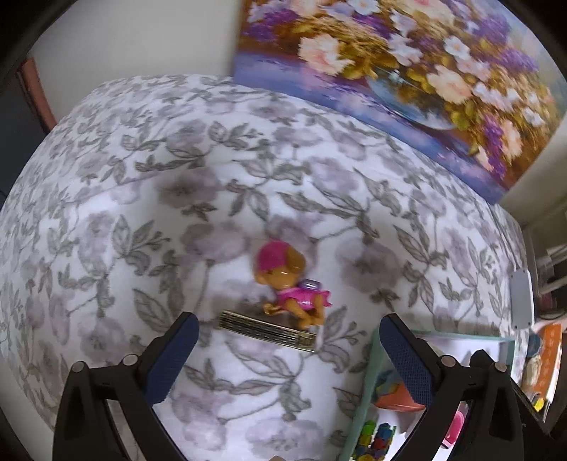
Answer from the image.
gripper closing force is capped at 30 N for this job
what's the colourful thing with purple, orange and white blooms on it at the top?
a painting or print of flowers
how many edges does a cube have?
a cube has 12 edges.
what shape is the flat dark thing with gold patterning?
a long thin rectangle
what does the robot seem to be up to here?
probably picking up or sorting small toys
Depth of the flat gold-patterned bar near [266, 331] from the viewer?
It's 0.164 meters away.
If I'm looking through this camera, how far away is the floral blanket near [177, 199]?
It's roughly 0.214 meters from the lens.
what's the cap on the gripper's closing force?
the closing force is capped at 30 N.
